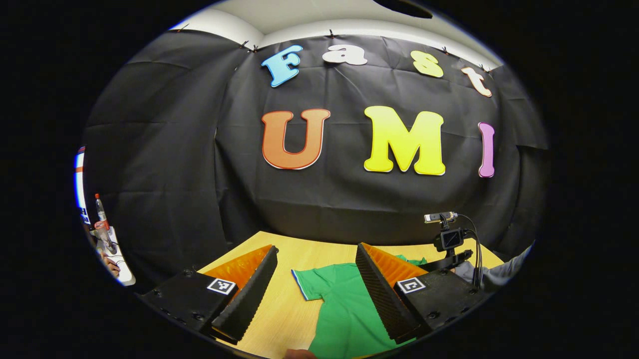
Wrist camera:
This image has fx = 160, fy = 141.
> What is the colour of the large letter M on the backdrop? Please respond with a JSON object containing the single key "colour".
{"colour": "yellow"}
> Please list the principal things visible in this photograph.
Letters, curtain, table, garment, gripper fingers, camera
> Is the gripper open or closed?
The gripper is open.
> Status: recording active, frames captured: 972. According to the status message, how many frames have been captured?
972 frames
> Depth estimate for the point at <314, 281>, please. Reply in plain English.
The point at <314, 281> sits 35.2 cm from the camera.
